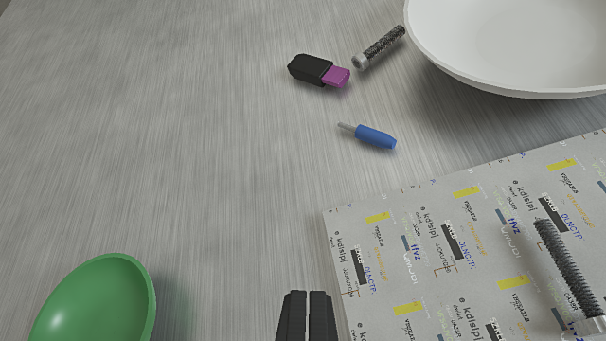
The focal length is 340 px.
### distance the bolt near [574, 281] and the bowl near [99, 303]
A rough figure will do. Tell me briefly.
Somewhere around 28cm.

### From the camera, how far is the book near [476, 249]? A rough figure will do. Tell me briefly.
That's 18cm.

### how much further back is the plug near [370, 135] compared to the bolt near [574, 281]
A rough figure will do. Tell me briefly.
Roughly 9cm.

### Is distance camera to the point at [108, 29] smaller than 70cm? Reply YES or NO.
YES

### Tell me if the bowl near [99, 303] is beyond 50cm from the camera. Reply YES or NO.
NO

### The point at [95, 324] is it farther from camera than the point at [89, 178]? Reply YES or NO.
NO

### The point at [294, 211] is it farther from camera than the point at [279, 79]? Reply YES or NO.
NO

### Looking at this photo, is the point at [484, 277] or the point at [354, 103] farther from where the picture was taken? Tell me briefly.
The point at [354, 103] is further away.

